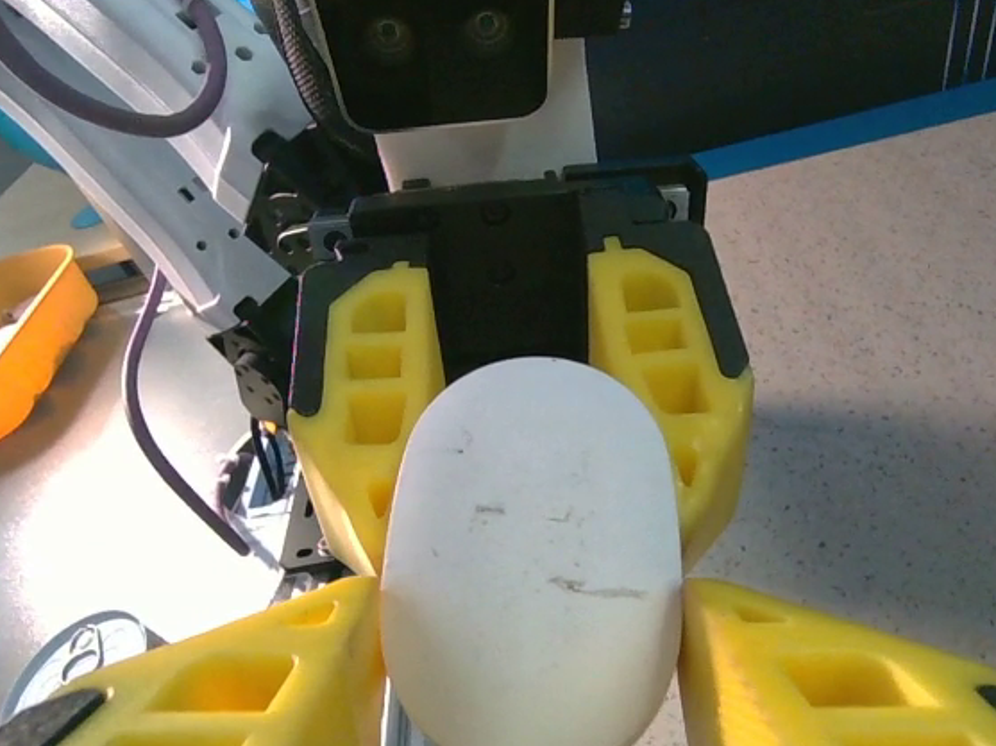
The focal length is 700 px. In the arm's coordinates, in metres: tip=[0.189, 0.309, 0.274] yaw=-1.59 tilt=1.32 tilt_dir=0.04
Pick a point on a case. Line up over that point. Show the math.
Case: pixel (535, 564)
Where the gripper would land: (533, 616)
Gap right in the picture ≈ 0.002 m
Gap up in the picture ≈ 0.002 m
Picture right, in the arm's axes = (cos(yaw), sin(yaw)) = (cos(-1.59), sin(-1.59)) = (-0.019, -1.000)
Picture up, in the arm's axes = (-sin(yaw), cos(yaw)) = (1.000, -0.019)
Move = gap right · picture right + gap up · picture up = 0.002 · (-0.019, -1.000) + 0.002 · (1.000, -0.019) = (0.002, -0.002) m
Goal = tip + move = (0.189, 0.309) + (0.002, -0.002) = (0.191, 0.307) m
Distance to move = √(0.002² + (-0.002)²) = 0.003 m
Lined up before the move (within 0.02 m)? 0.003 < 0.02, so yes
